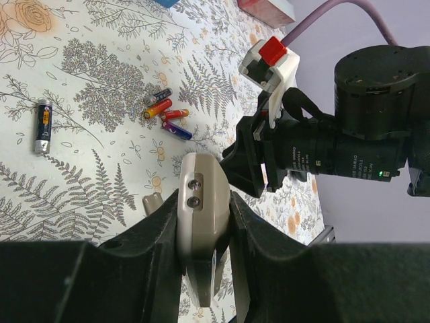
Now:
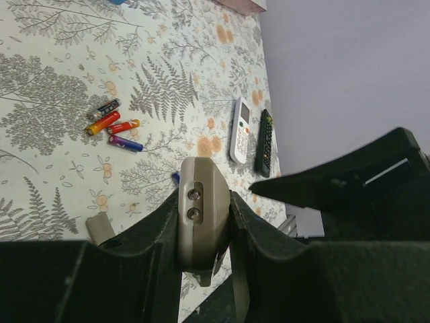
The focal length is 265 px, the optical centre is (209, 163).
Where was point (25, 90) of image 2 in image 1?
[94, 72]
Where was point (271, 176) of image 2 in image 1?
[307, 182]
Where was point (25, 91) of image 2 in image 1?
[94, 72]
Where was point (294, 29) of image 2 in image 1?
[321, 40]
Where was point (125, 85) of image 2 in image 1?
[174, 78]
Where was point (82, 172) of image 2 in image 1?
[139, 152]
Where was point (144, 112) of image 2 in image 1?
[191, 104]
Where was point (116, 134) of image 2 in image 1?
[169, 120]
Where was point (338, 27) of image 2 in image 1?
[367, 34]
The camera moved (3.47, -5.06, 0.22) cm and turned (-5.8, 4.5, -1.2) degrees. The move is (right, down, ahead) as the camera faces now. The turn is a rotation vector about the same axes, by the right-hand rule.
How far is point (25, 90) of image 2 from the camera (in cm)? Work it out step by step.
Same point in image 1: (94, 72)
Lens distortion: small
Corrected for the turn = (94, 72) rotated by (5.8, -4.5, 1.2) degrees = (65, 34)
Parallax in y = 34 − 90 = -56 px
Pixels from centre = 34 − 163 = -129 px
Depth = (focal length × move down − pixels from centre × move ahead) ÷ parallax = (265 × (-5.06) − (-129) × 0.22) ÷ (-56) = (-1340.9 − (-28.38)) ÷ (-56) = -1312.52 ÷ (-56) = 23.4 cm
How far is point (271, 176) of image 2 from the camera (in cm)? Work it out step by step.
Same point in image 1: (307, 182)
Lens distortion: small
Corrected for the turn = (307, 182) rotated by (5.8, -4.5, 1.2) degrees = (284, 157)
Parallax in y = 157 − 176 = -19 px
Pixels from centre = 157 − 163 = -6 px
Depth = (focal length × move down − pixels from centre × move ahead) ÷ parallax = (265 × (-5.06) − (-6) × 0.22) ÷ (-19) = (-1340.9 − (-1.32)) ÷ (-19) = -1339.58 ÷ (-19) = 70.5 cm
